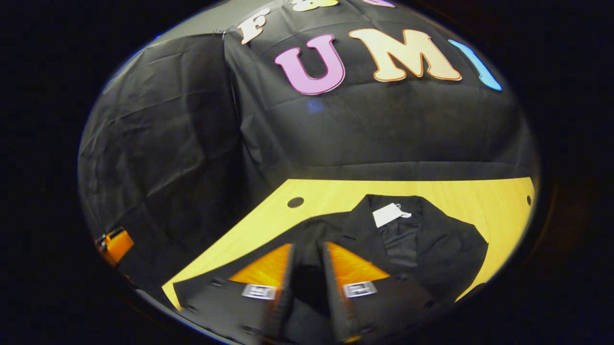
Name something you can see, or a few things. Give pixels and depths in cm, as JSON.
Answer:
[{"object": "black garment", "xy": [422, 244], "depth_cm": 19.3}, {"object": "white tag", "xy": [388, 214], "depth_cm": 30.2}]

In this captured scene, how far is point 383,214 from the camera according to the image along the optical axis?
0.309 meters

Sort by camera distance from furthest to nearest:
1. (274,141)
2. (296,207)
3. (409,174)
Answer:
(274,141)
(409,174)
(296,207)

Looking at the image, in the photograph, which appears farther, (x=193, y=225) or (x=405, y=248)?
(x=193, y=225)

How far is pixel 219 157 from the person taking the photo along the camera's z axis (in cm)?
70.5

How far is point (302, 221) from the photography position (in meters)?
0.371

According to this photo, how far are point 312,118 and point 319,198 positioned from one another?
0.401m

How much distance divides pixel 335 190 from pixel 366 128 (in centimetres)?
30.5

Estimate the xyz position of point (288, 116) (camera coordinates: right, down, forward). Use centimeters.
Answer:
(-7.1, -37.3, 65.9)

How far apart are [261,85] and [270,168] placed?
53.9 centimetres

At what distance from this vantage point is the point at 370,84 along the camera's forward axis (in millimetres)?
407

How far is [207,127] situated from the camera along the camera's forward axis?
2.038 ft

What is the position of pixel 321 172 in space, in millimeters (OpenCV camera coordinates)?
(84, -81, 747)

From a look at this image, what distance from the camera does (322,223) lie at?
0.336 meters

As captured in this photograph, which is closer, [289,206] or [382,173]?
[289,206]

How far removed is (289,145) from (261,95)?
0.342 metres

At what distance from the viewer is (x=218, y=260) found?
1.021 ft

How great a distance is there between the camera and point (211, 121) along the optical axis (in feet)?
2.082
